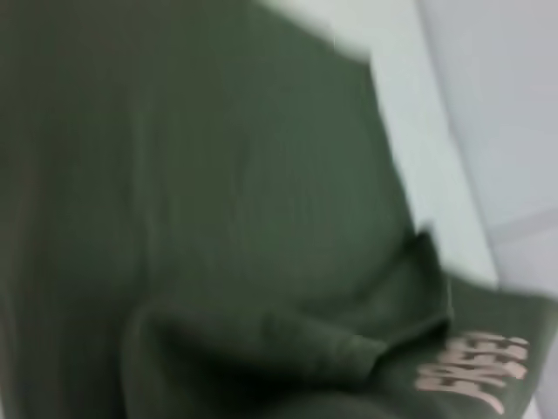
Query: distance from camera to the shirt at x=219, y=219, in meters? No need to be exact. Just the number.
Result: 0.35
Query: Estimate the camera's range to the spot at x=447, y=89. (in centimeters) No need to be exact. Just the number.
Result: 94
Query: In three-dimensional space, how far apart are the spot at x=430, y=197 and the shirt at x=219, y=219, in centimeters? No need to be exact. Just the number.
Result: 46
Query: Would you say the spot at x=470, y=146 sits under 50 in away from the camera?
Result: yes
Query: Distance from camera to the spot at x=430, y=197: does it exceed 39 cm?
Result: yes
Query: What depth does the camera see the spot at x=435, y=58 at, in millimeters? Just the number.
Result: 953
